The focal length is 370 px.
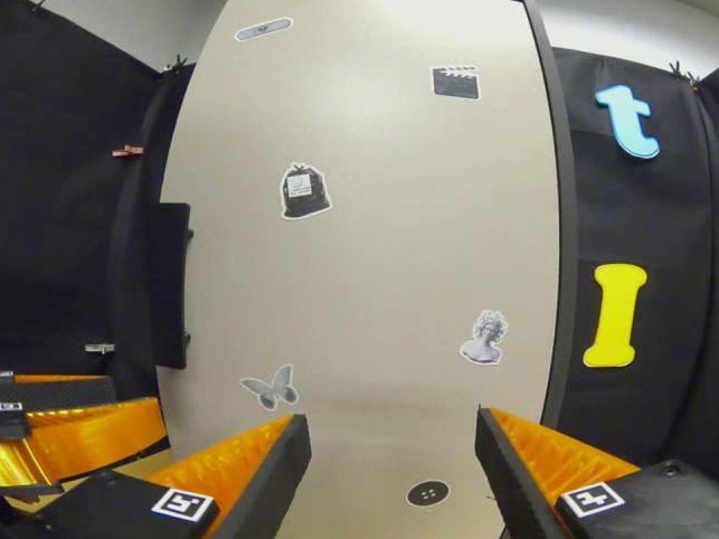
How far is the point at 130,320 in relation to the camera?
3.074 feet

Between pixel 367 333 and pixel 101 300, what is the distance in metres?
1.061

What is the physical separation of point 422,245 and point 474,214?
47 mm

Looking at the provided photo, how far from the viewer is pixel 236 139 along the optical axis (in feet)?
0.889

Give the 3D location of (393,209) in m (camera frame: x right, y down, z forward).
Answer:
(0.024, -0.049, 0.256)

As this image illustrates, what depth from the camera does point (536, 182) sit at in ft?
0.807

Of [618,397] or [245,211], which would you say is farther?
[618,397]

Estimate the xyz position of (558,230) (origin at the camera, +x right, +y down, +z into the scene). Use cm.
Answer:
(15.1, -3.2, 24.3)

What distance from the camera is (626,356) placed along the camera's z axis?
0.648 meters

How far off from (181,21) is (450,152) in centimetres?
173.0

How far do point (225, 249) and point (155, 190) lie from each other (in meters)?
0.919

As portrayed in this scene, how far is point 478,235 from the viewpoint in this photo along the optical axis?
0.249 metres

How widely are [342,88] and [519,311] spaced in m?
0.247

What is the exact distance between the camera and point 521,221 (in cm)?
24.6

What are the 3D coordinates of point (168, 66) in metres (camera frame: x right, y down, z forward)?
(-0.810, -0.924, 1.100)

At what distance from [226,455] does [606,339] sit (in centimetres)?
83.2

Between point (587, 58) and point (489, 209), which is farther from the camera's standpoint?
point (587, 58)

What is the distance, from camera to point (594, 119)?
625 millimetres

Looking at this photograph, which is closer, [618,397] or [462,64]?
[462,64]

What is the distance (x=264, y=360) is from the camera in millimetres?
260

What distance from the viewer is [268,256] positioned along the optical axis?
0.865 ft
